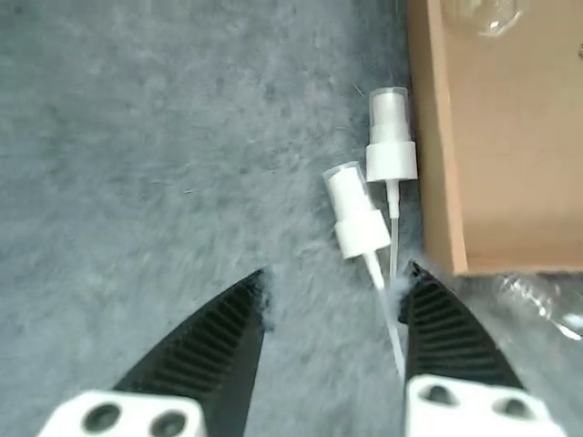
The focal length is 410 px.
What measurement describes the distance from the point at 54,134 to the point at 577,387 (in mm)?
282

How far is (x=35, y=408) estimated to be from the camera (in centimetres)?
20.9

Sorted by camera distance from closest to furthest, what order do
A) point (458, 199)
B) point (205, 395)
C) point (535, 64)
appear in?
point (205, 395)
point (458, 199)
point (535, 64)

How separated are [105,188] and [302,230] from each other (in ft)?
0.324

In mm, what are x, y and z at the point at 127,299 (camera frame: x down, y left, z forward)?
(40, 80, 204)

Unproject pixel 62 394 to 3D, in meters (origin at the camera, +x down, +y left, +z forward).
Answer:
(0.089, 0.115, 0.208)

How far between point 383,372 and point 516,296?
7.3cm

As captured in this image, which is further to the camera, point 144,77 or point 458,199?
point 144,77

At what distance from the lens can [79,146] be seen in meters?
0.201

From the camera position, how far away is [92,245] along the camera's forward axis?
203 millimetres

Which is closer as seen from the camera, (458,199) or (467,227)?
(458,199)

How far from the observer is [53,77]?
20.1 cm

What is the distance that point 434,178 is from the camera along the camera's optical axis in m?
0.170

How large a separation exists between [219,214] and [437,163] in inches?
3.99

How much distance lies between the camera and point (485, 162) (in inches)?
7.50

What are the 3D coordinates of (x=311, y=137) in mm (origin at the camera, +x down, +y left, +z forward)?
(-38, -10, 196)

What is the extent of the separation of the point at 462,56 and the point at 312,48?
68 millimetres

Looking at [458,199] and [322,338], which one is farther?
[322,338]

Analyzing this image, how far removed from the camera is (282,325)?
20.1 cm

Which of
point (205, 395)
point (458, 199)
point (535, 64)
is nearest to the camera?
point (205, 395)

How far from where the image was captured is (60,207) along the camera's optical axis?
0.203m

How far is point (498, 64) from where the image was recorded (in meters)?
0.188

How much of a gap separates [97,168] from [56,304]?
0.071 metres
